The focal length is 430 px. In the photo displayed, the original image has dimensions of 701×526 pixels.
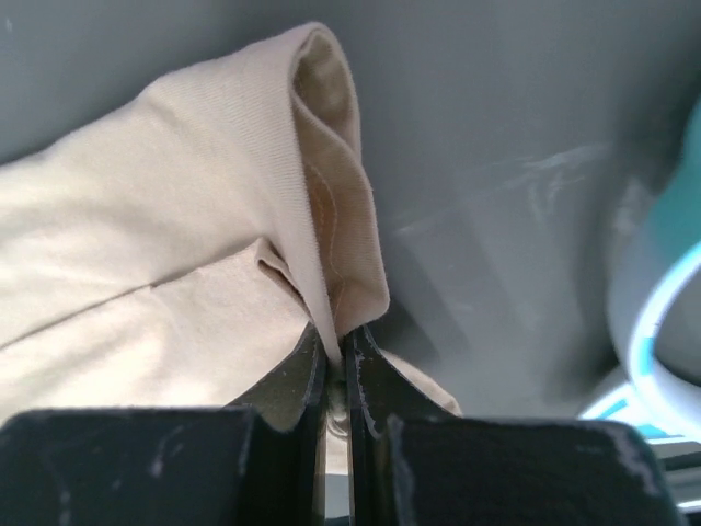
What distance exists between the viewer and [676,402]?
176 mm

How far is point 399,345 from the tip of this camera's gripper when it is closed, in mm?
76

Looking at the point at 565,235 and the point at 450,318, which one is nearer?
the point at 565,235

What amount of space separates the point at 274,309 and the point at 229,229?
0.136ft

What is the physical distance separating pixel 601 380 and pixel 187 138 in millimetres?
203

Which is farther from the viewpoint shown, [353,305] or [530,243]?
[530,243]

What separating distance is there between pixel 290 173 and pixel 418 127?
69mm

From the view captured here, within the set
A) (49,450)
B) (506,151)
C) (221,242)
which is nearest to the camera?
(49,450)

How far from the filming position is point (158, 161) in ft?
0.552

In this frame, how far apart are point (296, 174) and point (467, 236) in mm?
94

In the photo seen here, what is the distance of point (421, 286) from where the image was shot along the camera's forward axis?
0.198 metres

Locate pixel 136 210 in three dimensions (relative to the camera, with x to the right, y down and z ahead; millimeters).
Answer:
(-93, -24, 185)

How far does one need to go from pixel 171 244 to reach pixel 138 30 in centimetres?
8.6

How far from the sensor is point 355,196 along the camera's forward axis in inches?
5.45

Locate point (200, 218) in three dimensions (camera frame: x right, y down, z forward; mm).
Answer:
(-63, -20, 182)

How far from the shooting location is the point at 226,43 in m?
0.159

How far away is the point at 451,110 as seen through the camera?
159 mm

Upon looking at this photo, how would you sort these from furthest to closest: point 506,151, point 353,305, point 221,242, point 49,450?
point 221,242
point 506,151
point 353,305
point 49,450

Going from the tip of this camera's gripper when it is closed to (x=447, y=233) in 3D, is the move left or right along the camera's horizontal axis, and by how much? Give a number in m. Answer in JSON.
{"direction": "right", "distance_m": 0.045}

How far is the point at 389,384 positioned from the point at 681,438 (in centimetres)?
17.8

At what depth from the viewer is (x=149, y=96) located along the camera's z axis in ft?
0.505

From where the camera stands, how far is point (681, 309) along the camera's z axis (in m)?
0.184

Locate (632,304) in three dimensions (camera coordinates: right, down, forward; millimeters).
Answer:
(101, 13, 152)

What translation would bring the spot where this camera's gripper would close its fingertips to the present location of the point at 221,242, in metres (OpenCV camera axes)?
(-0.053, -0.031, 0.039)

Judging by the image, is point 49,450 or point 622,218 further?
point 622,218

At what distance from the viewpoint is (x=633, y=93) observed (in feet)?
0.484

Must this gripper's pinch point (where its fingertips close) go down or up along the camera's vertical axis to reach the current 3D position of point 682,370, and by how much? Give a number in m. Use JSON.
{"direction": "down", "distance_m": 0.028}
